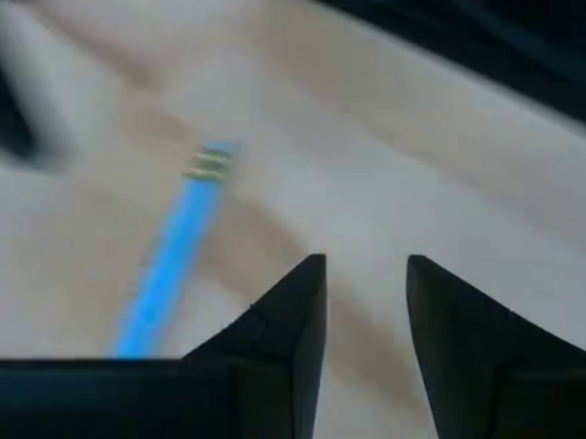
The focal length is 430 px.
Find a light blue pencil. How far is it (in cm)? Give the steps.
Pixel: (187, 224)
Endpoints: (158, 243), (194, 259)
Size in pixels = √((194 − 158)² + (259 − 243)²) = 39 px
True size ≈ 1.5 cm
Distance from the camera = focal length × true size ÷ size in pixels = 430 × 1.5 ÷ 39 = 16.5 cm
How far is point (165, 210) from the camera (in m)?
0.16
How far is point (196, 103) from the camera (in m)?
0.20
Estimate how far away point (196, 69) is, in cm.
20.6
